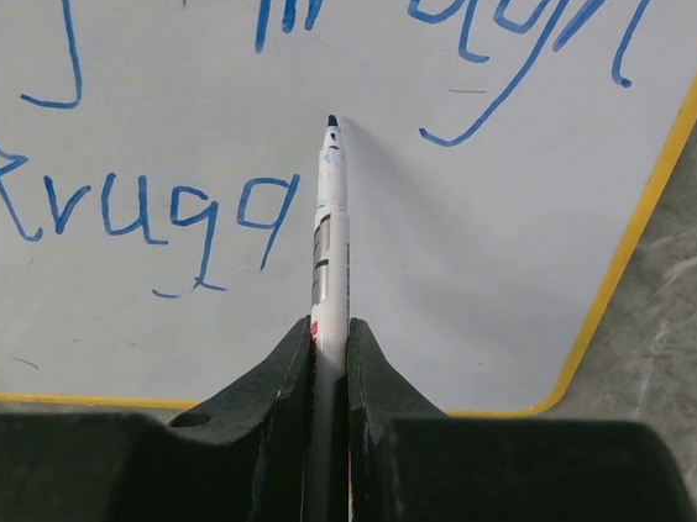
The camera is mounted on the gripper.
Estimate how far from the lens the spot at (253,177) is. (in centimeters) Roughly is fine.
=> The camera is 17 centimeters from the spot at (253,177).
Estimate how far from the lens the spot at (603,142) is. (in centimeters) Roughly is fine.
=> The camera is 16 centimeters from the spot at (603,142).
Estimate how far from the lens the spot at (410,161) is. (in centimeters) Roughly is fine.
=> The camera is 16 centimeters from the spot at (410,161).
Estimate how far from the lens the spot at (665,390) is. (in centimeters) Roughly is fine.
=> The camera is 24 centimeters from the spot at (665,390).
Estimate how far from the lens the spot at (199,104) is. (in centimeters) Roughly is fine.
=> The camera is 15 centimeters from the spot at (199,104).
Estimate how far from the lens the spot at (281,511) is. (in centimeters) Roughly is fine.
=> The camera is 8 centimeters from the spot at (281,511).
